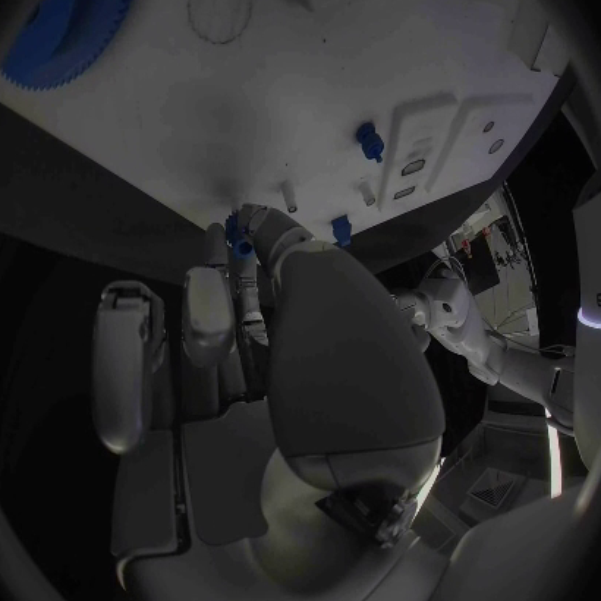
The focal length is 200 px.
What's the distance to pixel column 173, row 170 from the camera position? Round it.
About 9 cm

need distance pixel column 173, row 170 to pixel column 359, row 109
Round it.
About 11 cm

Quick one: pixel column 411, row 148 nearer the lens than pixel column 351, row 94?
No

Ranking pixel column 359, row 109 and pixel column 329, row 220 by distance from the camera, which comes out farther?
Pixel column 329, row 220

